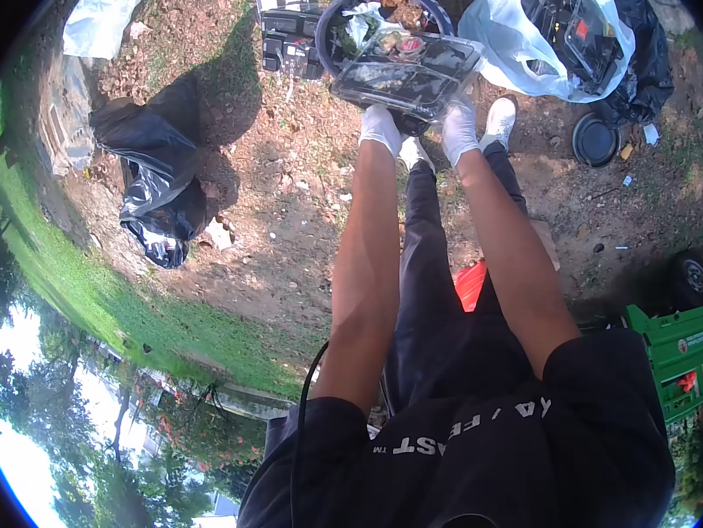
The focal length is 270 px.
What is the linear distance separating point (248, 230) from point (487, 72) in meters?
1.64

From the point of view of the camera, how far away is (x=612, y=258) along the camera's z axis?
112.5 centimetres

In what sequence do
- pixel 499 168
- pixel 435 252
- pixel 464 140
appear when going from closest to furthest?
pixel 464 140 → pixel 435 252 → pixel 499 168

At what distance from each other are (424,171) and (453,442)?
3.104 feet

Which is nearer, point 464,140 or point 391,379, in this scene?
point 464,140

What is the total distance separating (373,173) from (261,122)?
103.9 cm

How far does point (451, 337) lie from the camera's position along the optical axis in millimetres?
465

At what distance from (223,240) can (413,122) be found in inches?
71.24

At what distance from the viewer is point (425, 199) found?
0.85m

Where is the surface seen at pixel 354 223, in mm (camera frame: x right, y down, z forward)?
(4, -53, 353)

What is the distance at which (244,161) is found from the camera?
1314mm

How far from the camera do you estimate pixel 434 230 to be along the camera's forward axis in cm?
72.2

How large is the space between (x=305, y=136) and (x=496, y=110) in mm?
829

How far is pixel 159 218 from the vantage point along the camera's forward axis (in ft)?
3.86

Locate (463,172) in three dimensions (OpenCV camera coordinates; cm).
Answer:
(17.2, -14.3, 37.7)

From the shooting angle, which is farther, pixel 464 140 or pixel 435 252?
pixel 435 252

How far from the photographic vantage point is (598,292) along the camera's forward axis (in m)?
1.34

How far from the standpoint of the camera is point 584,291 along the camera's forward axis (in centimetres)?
137.5

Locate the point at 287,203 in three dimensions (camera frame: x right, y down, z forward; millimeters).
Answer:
(-364, -345, 1488)

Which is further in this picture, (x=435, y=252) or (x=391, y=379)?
(x=435, y=252)

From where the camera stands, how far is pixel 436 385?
40.4 cm

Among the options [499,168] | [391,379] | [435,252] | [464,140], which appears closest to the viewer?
[464,140]

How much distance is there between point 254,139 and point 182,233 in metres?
0.64
